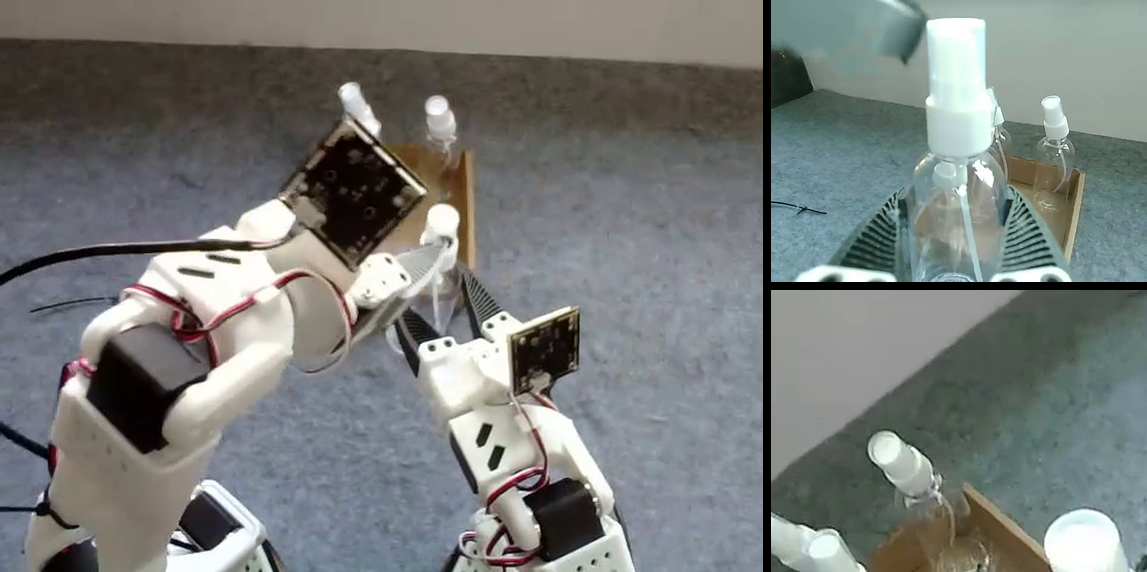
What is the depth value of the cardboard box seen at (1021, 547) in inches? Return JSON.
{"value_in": 15.4}
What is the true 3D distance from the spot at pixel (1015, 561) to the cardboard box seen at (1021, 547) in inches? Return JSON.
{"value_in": 1.1}
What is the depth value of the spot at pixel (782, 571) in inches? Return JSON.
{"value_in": 18.5}
